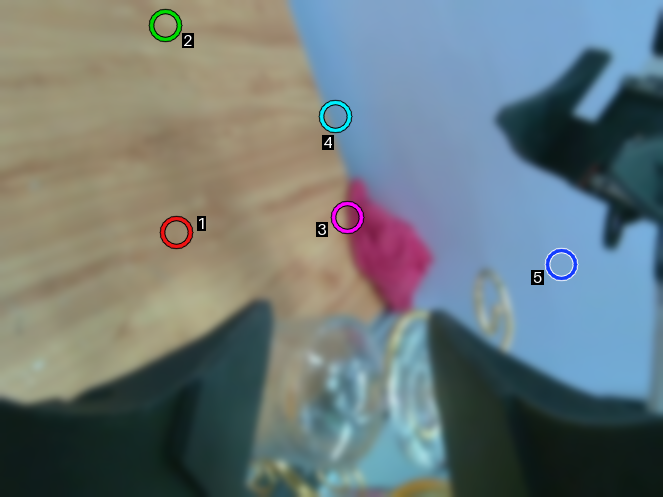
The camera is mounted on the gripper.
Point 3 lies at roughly 80.0 cm from the camera.
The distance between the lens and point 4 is 87.4 cm.
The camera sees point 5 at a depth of 76.2 cm.
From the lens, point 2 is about 54.1 cm away.
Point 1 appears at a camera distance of 49.9 cm.
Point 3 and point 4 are 21.7 cm apart.
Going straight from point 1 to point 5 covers 63.2 cm.
